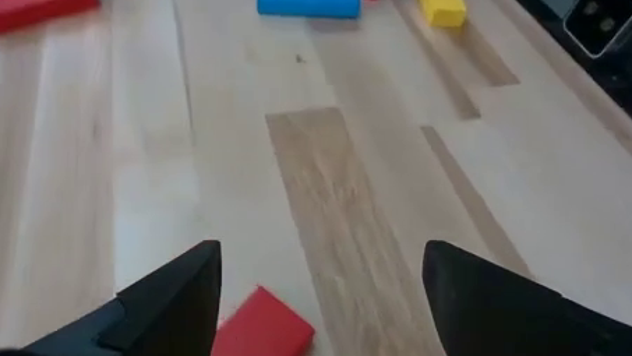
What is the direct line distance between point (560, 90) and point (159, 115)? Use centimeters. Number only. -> 26
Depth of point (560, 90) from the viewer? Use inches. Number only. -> 12
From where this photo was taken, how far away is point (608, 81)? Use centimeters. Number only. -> 32
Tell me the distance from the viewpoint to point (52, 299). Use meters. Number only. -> 0.19
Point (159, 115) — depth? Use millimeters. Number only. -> 261
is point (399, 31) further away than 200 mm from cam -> Yes.
